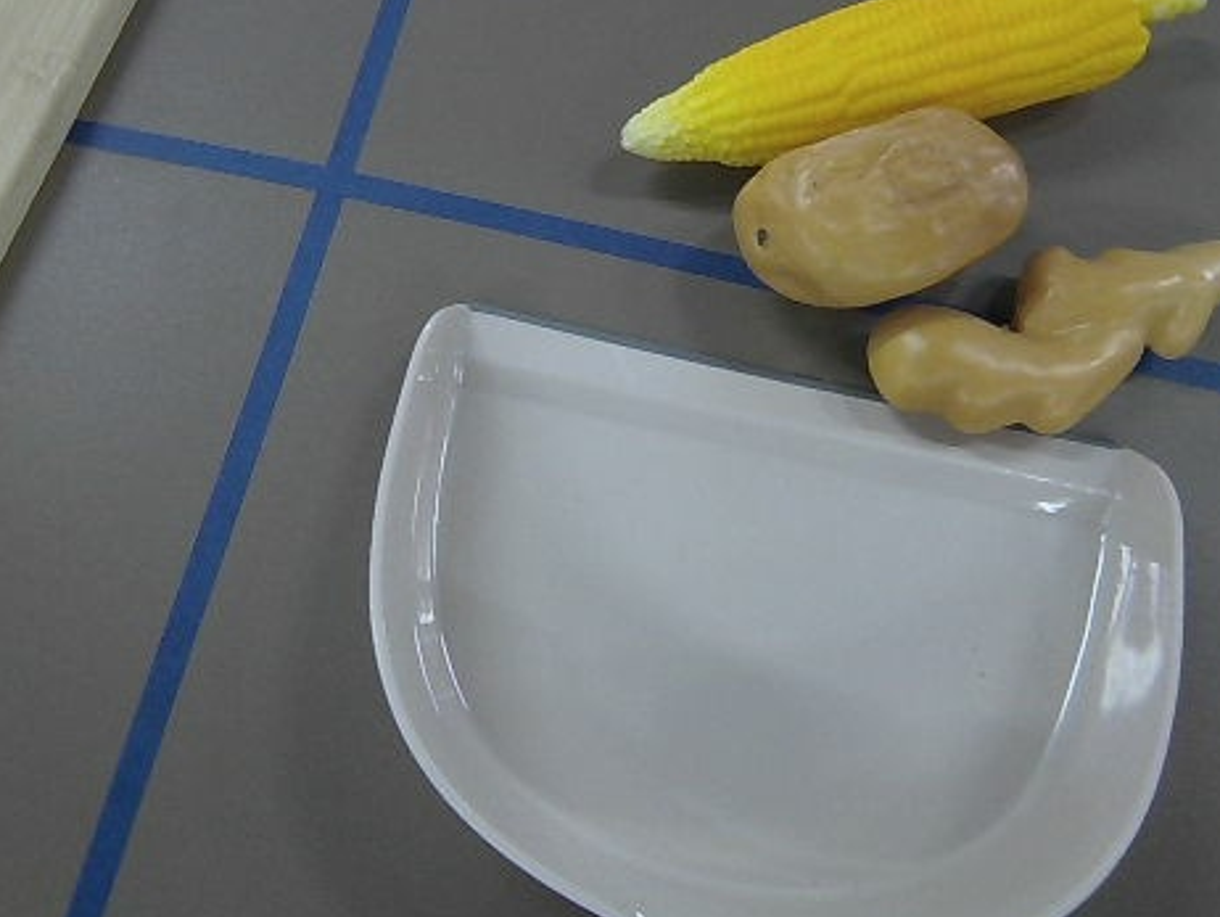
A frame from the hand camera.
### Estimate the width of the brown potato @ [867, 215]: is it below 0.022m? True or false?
False

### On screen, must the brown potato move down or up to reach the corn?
up

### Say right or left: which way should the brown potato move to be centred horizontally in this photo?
left

